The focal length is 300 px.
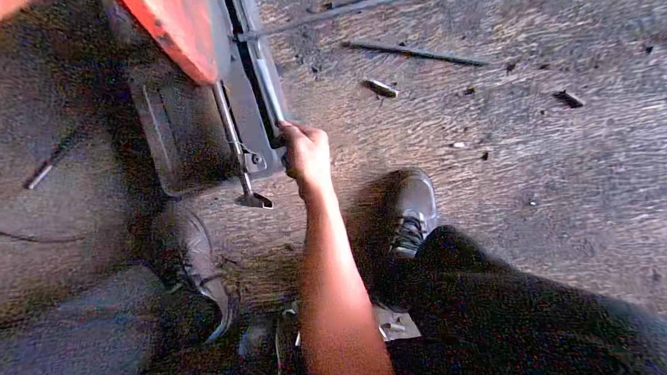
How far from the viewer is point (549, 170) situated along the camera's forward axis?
0.622 metres

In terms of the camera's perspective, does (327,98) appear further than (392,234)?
Yes

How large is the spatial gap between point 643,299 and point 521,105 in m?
0.493

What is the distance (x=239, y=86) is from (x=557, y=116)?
25.07 inches

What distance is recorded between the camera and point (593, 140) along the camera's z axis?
0.612m

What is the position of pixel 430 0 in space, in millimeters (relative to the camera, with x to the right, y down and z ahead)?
(193, -372, 593)

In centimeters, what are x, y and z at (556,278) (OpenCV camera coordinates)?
(48.2, 19.6, 64.5)

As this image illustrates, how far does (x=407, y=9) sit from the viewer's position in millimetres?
597

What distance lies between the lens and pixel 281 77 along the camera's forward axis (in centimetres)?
60.2

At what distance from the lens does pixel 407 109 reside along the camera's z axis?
60.9 centimetres

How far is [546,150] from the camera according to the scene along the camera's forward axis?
0.615 meters

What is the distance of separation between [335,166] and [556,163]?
0.457 m

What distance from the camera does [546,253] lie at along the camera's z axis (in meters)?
0.634

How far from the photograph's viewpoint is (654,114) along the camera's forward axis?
0.617 metres

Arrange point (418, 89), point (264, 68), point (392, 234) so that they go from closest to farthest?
point (264, 68), point (392, 234), point (418, 89)

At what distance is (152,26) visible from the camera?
21.6 centimetres

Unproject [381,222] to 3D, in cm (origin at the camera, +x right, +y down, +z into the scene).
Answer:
(9.2, 6.6, 57.2)

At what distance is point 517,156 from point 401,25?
359mm

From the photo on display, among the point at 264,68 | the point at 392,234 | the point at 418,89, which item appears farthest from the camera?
the point at 418,89

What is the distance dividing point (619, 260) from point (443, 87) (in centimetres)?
51.9

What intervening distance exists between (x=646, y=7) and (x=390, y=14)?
1.674 ft

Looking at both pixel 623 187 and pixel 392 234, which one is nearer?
pixel 392 234
